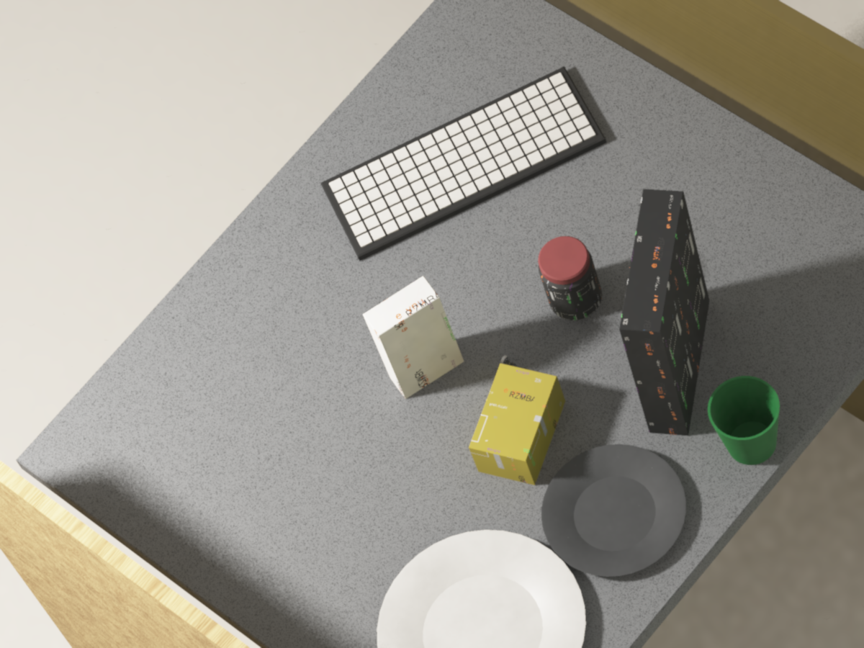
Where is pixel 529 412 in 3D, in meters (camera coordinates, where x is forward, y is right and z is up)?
(4.039, 0.120, -0.109)

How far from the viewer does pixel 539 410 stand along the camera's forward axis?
4.04m

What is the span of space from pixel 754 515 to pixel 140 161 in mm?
1222

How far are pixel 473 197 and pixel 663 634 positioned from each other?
88.1cm

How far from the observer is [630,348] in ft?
12.72

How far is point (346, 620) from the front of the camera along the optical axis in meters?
4.03

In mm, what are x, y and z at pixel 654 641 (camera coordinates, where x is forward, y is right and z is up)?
(4822, 327, -466)

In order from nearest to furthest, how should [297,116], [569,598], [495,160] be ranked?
[569,598]
[495,160]
[297,116]

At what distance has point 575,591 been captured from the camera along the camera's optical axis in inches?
156.30

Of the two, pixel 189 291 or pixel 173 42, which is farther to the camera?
pixel 173 42

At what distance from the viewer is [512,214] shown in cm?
426.1

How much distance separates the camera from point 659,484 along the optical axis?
4025 millimetres

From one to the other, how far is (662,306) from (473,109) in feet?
1.97

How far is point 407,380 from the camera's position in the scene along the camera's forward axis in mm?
4129

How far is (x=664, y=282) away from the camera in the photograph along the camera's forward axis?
3.86 meters

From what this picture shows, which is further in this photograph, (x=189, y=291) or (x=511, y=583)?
(x=189, y=291)

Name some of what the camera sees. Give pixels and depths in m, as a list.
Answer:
- keyboard (462, 163): 4.297 m

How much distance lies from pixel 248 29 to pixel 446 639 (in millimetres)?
1767
